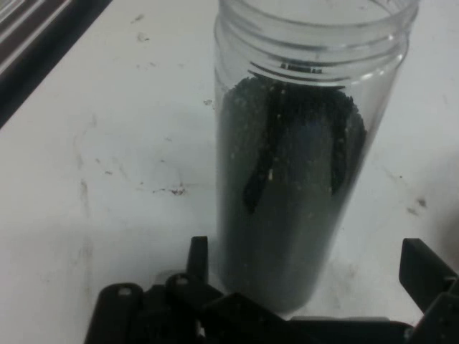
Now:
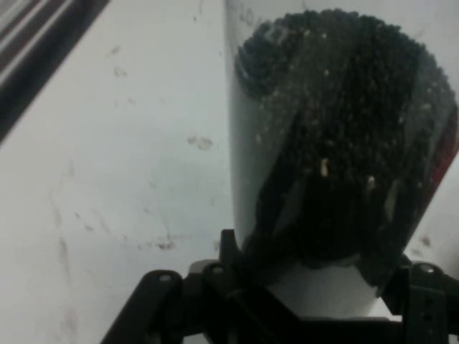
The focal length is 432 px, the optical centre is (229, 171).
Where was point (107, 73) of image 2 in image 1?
[131, 38]
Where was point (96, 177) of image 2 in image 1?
[116, 129]
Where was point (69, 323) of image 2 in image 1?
[87, 251]
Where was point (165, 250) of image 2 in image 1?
[177, 195]
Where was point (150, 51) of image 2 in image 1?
[172, 20]
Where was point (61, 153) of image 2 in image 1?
[85, 106]
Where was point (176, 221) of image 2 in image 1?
[188, 171]
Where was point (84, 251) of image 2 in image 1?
[103, 192]
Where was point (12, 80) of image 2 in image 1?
[39, 45]
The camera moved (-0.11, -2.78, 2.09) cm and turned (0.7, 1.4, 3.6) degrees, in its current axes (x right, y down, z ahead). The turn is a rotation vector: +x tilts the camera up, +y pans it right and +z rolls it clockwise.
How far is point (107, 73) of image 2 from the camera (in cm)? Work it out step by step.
Same point in image 1: (131, 38)
Lens distortion: small
With the camera's turn undone = (131, 38) rotated by (-0.7, -1.4, -3.6) degrees = (112, 50)
Parallax in y = 50 − 73 = -23 px
Pixels from centre = 50 − 171 = -121 px
Depth = (focal length × move down − pixels from centre × move ahead) ÷ parallax = (432 × (-2.78) − (-121) × 2.09) ÷ (-23) = (-1200.96 − (-252.89)) ÷ (-23) = -948.07 ÷ (-23) = 41.2 cm
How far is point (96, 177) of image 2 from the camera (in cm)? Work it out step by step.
Same point in image 1: (116, 129)
Lens distortion: small
With the camera's turn undone = (116, 129) rotated by (-0.7, -1.4, -3.6) degrees = (103, 142)
Parallax in y = 142 − 177 = -35 px
Pixels from centre = 142 − 171 = -29 px
Depth = (focal length × move down − pixels from centre × move ahead) ÷ parallax = (432 × (-2.78) − (-29) × 2.09) ÷ (-35) = (-1200.96 − (-60.61)) ÷ (-35) = -1140.35 ÷ (-35) = 32.6 cm
